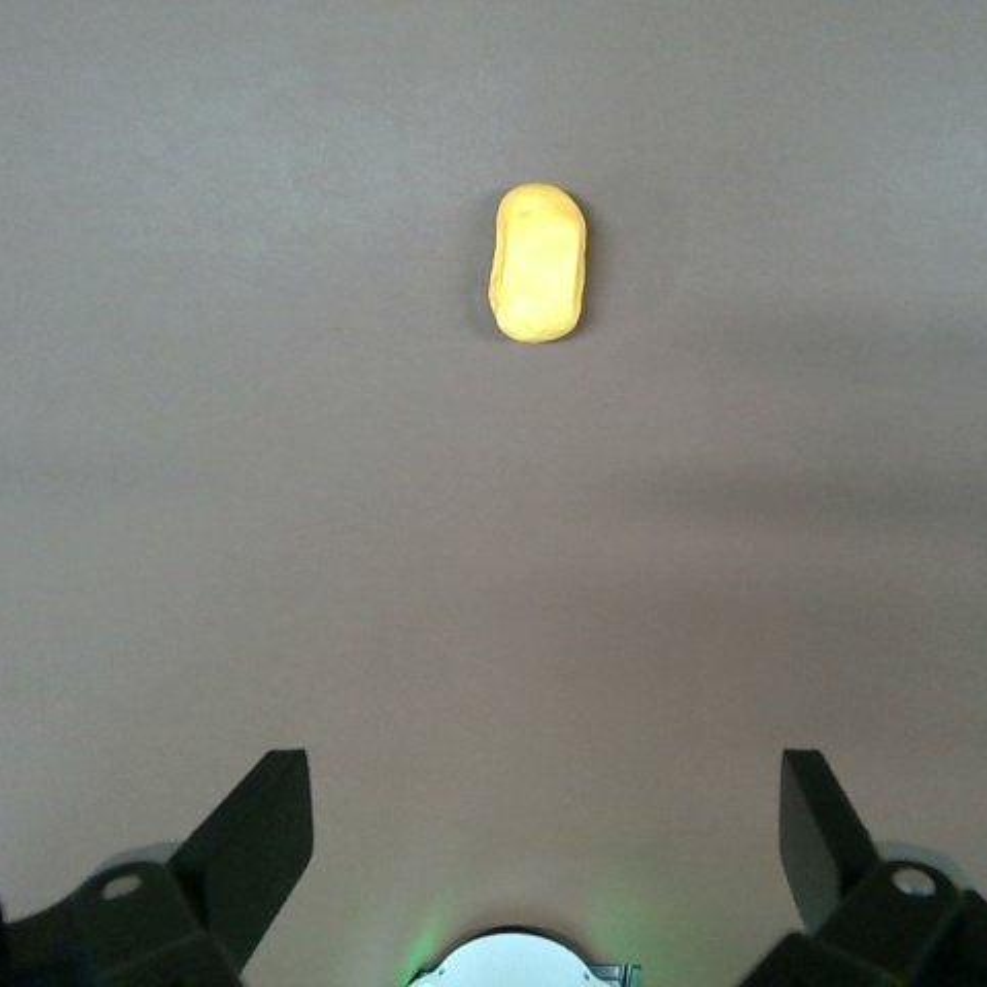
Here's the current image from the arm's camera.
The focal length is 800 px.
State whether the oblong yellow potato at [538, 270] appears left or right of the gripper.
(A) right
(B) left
(B) left
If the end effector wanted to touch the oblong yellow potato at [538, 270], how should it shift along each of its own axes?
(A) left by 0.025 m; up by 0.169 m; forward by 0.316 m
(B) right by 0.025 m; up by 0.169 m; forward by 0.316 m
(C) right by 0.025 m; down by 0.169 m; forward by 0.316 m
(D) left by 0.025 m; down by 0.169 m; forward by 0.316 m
(A) left by 0.025 m; up by 0.169 m; forward by 0.316 m
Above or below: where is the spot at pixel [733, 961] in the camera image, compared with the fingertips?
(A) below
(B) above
(A) below
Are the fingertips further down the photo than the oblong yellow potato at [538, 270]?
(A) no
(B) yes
(B) yes
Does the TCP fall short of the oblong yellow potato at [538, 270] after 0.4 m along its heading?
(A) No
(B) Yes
(A) No
